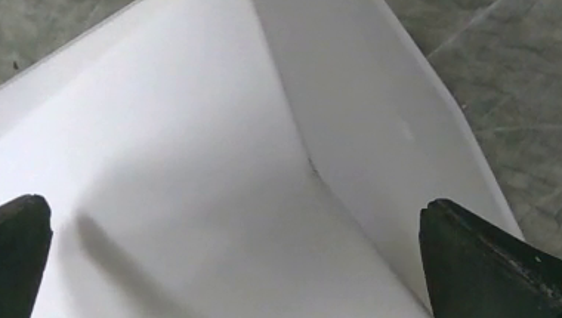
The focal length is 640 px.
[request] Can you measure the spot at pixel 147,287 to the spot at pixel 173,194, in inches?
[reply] Looks like 1 in.
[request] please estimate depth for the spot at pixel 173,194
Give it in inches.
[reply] Estimated at 6 in.
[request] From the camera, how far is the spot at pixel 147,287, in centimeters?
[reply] It's roughly 17 cm from the lens.
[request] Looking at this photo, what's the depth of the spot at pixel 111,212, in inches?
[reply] Approximately 6 in.
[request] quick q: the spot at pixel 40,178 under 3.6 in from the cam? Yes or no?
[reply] no
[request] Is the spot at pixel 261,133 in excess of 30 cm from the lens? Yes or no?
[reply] no
